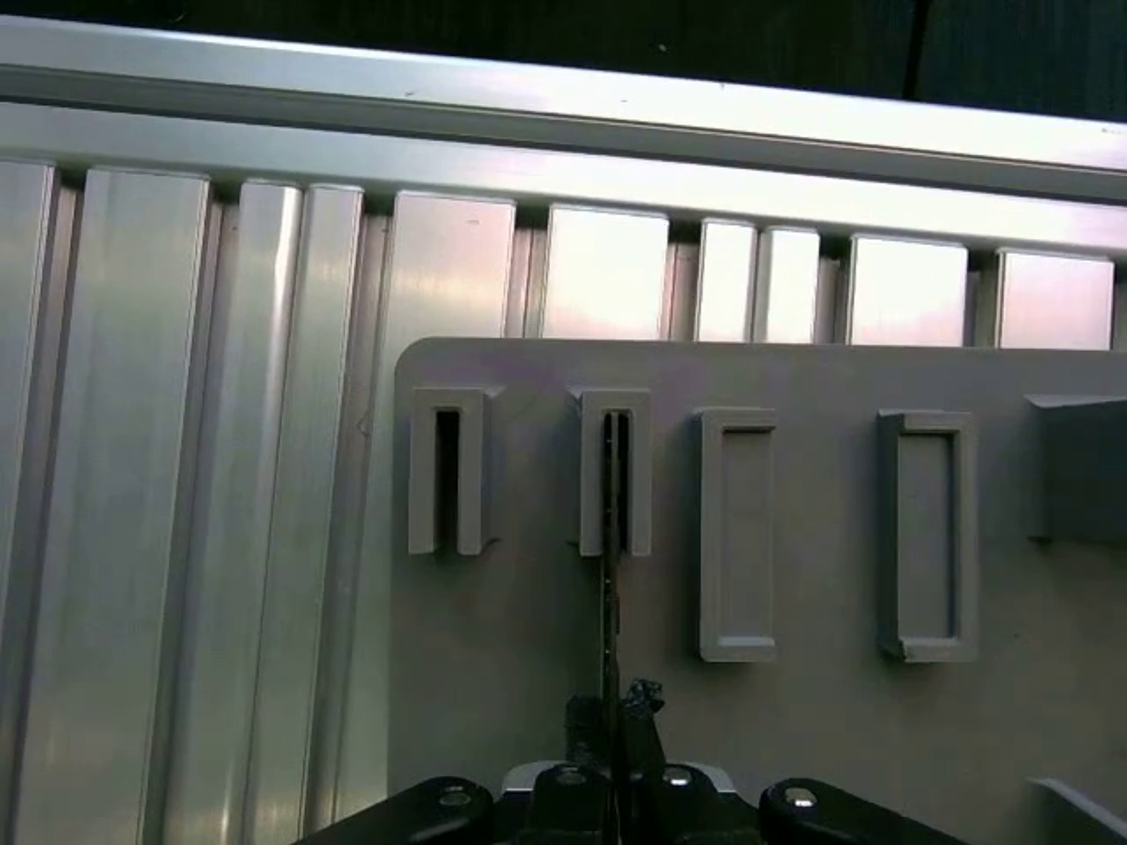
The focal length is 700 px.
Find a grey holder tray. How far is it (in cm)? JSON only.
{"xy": [854, 514], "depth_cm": 17.2}
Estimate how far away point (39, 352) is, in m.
0.17
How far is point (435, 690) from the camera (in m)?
0.17
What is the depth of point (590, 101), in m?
0.18
